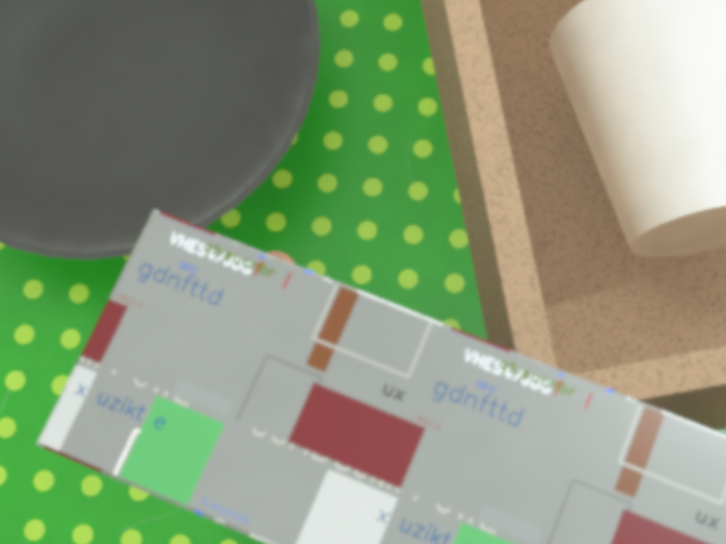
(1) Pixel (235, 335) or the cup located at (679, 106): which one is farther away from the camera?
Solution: Ranking pixel (235, 335) and the cup located at (679, 106) by depth, the farther comes out as the cup located at (679, 106).
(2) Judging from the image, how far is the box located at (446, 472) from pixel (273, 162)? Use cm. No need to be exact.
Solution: From the box located at (446, 472) to pixel (273, 162) it is 23 cm.
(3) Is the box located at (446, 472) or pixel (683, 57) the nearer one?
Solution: Between the box located at (446, 472) and pixel (683, 57), the one that comes first in depth is the box located at (446, 472).
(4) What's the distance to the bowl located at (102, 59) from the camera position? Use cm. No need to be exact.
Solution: The distance from the camera to the bowl located at (102, 59) comes out to 53 cm.
